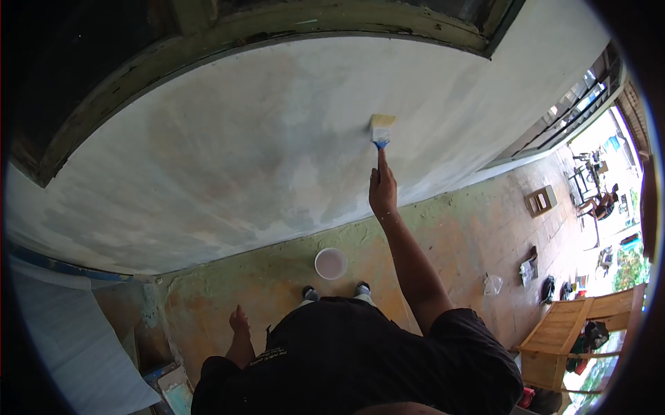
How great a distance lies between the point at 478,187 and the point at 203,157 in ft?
7.61

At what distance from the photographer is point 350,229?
5.219 feet

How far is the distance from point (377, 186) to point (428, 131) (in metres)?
0.27

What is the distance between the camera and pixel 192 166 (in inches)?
14.96

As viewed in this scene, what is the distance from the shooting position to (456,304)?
5.031ft

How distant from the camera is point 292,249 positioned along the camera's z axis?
1.49 m

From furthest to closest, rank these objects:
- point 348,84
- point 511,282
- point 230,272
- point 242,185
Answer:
point 511,282 > point 230,272 > point 242,185 > point 348,84

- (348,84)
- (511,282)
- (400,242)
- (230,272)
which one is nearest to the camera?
(348,84)

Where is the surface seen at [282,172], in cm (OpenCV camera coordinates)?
(-13.7, -9.9, 56.4)

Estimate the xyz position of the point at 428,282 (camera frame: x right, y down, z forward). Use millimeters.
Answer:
(194, 150, 383)

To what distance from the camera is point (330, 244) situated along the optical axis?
153.7cm

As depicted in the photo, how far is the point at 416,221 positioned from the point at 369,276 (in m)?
0.58

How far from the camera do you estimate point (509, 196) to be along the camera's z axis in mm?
1859

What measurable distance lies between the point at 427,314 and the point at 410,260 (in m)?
0.12

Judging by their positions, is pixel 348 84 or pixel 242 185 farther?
pixel 242 185

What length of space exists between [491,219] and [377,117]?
6.727 ft

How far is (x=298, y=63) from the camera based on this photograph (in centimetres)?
25.3

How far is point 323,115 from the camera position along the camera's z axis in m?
0.39

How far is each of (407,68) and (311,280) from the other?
4.382 feet

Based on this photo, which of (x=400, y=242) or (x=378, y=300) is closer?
(x=400, y=242)

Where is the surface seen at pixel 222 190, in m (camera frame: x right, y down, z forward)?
(-0.302, -0.050, 0.529)

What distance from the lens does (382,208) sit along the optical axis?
1.587ft
